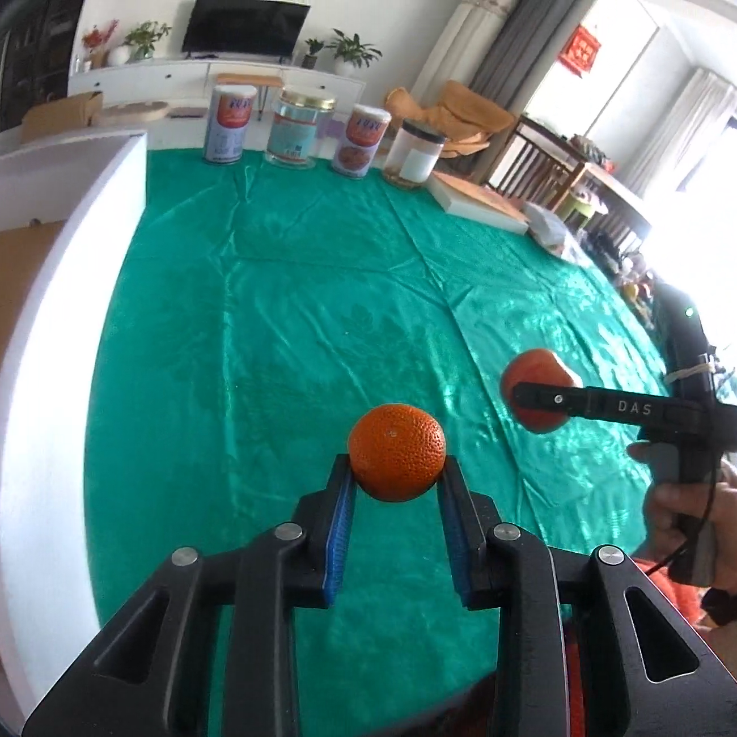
Q: Can I get the width of the small orange seen at 397,446?
A: about 3.2 centimetres
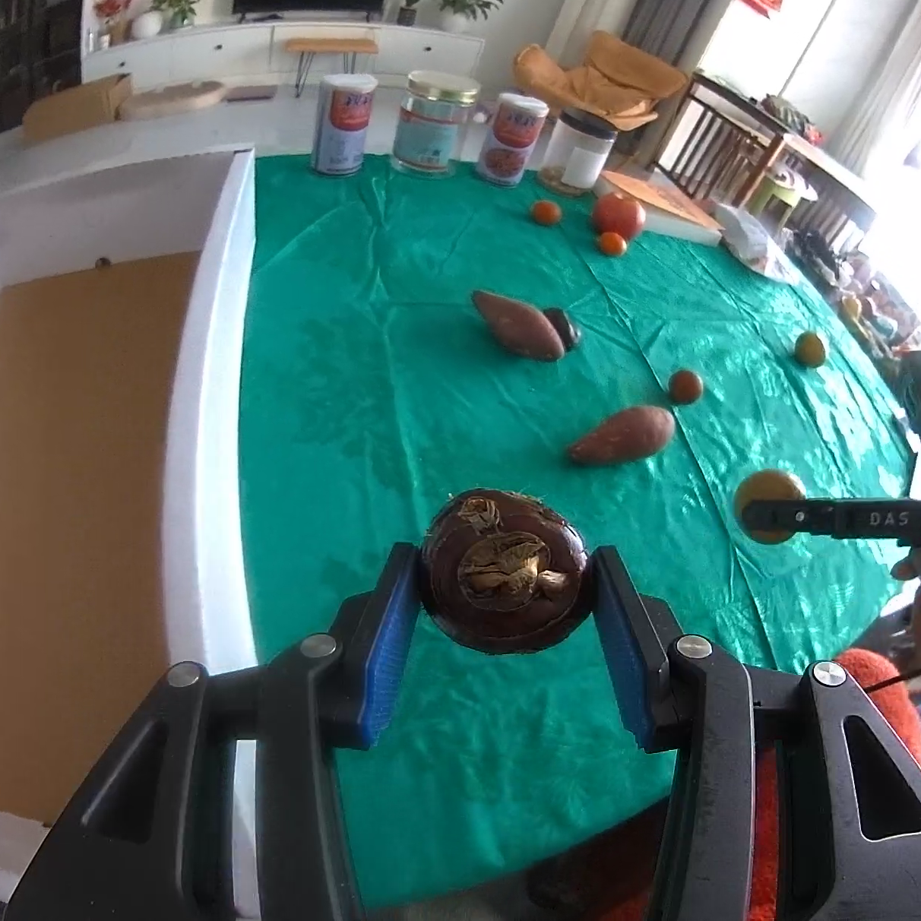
Q: Can I get the width of the smaller sweet potato seen at 637,432?
A: about 3.5 centimetres
